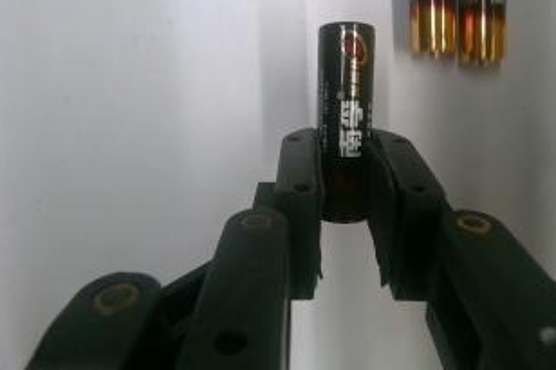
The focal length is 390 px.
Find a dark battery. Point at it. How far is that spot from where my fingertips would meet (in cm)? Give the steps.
Where the fingertips would meet: at (342, 176), depth ≈ 11.2 cm
Dark battery: at (345, 38), depth ≈ 8.4 cm
Forward = object depth - fingertip depth = 8.4 - 11.2 = -2.8 cm
Right of the fingertips ≈ -0.2 cm
Down from the fingertips ≈ -3.1 cm
Distance = √(forward² + right² + down²) = √((-2.8)² + (-0.2)² + (-3.1)²) = 4.2 cm
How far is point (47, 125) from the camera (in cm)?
13.1
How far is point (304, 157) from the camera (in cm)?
8.8
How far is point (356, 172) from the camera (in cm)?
9.2
